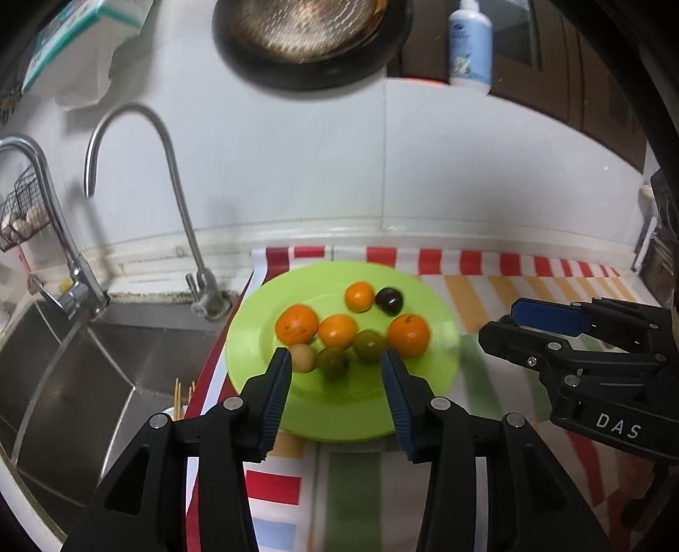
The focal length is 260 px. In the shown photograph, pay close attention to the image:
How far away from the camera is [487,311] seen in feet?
0.899

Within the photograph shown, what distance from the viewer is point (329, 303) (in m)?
0.287

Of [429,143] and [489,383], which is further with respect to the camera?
[429,143]

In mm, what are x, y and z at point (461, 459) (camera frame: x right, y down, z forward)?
(32, 44, 50)

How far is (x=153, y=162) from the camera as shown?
27.7 cm

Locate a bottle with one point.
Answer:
[471, 46]

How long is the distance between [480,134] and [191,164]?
15.19 inches

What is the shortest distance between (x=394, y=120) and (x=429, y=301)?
0.705 feet

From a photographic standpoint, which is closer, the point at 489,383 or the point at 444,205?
the point at 489,383

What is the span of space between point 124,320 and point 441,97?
54.1cm

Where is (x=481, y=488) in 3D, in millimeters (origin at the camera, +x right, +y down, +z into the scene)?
(105, 145, 125)

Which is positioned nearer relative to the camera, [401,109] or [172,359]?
[401,109]

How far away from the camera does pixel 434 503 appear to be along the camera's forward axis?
4.0 cm

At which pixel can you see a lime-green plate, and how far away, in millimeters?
(254, 339), 237 millimeters

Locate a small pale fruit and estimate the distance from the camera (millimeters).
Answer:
(302, 358), 204 millimeters

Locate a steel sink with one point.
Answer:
[98, 361]

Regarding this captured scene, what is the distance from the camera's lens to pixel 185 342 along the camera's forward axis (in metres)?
0.284

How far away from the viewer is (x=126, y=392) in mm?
381

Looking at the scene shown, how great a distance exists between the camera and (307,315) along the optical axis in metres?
0.227

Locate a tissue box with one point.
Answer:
[80, 38]

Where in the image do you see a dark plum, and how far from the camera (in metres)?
(390, 300), 0.258 metres

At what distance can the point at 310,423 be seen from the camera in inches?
6.67

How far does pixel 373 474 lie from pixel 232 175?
1.172 feet
